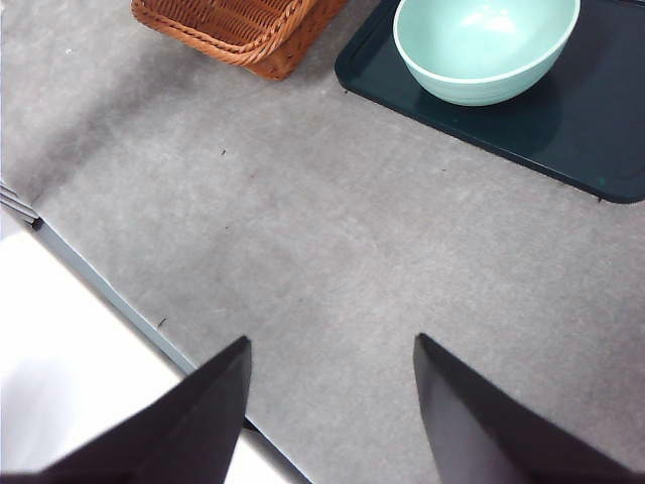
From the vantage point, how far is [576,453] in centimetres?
7.0

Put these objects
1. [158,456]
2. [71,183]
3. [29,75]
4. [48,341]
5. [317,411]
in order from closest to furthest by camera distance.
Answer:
[158,456], [317,411], [48,341], [71,183], [29,75]

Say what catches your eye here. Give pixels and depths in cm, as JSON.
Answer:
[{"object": "pale green bowl", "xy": [484, 45], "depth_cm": 36.3}, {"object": "woven basket", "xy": [243, 28], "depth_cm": 45.7}, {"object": "dark tray", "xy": [585, 132], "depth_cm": 31.3}, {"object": "grey table", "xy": [333, 253], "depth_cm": 33.9}]

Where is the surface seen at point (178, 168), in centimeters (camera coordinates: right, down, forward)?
(-14.0, -6.7, 42.2)

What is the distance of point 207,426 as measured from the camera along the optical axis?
0.294ft

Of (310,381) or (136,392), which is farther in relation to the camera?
(136,392)

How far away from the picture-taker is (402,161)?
1.155 ft

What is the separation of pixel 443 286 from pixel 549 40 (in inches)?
7.49

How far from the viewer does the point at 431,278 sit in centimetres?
31.0

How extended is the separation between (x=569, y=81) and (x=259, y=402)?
12.59 inches

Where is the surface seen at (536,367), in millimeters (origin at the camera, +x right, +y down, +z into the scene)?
(122, 75, 271)

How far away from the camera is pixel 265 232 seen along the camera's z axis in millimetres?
365

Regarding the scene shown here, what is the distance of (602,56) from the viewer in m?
0.33

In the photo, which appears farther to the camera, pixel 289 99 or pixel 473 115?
pixel 289 99

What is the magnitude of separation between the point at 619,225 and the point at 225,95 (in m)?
0.35

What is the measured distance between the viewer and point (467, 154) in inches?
13.33

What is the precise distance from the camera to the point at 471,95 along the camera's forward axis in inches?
12.14

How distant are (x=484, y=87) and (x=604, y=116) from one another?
0.299ft
